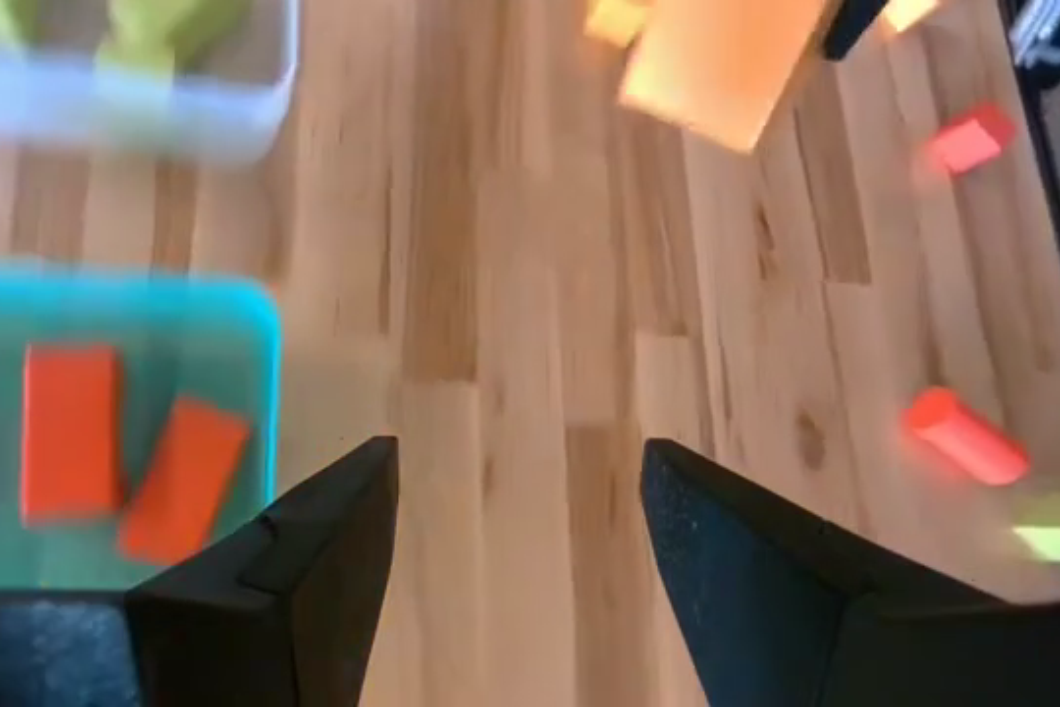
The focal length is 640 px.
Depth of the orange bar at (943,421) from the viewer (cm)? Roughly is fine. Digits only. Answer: 36
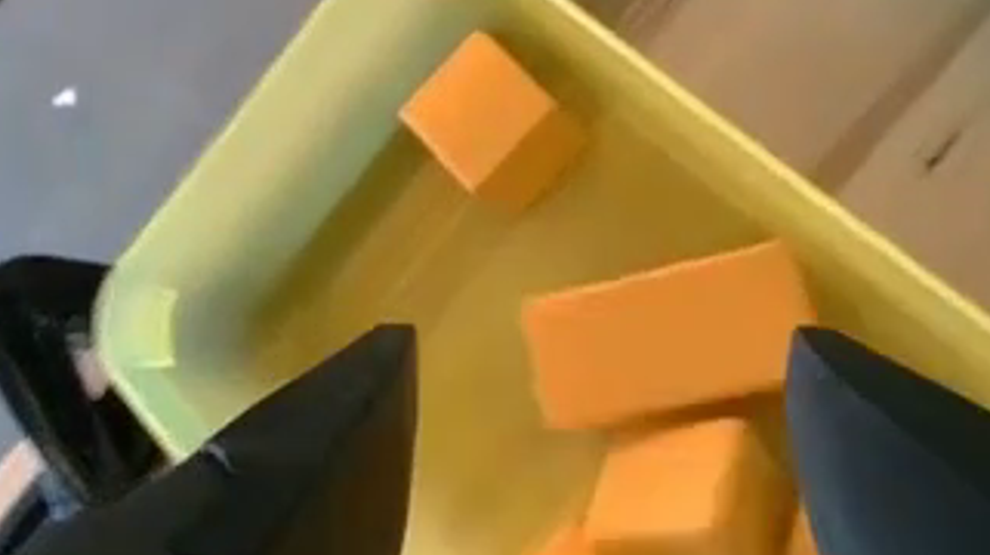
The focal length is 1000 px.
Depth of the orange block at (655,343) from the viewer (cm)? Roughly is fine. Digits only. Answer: 21
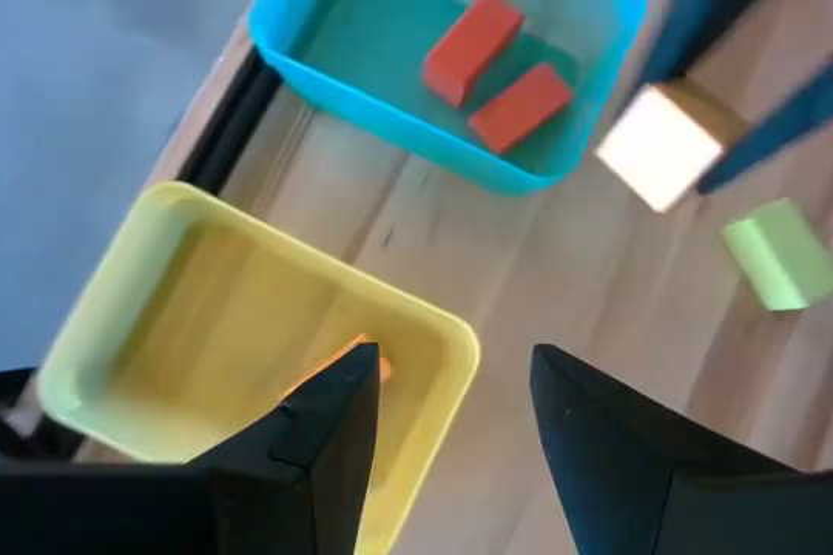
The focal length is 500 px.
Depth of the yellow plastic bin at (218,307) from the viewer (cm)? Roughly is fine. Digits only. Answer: 30
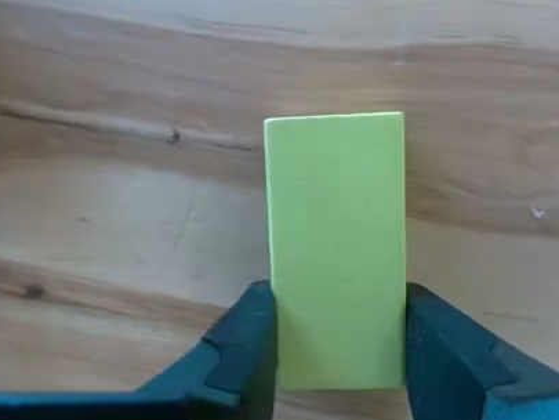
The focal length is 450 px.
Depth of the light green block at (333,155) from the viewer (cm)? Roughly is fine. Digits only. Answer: 9
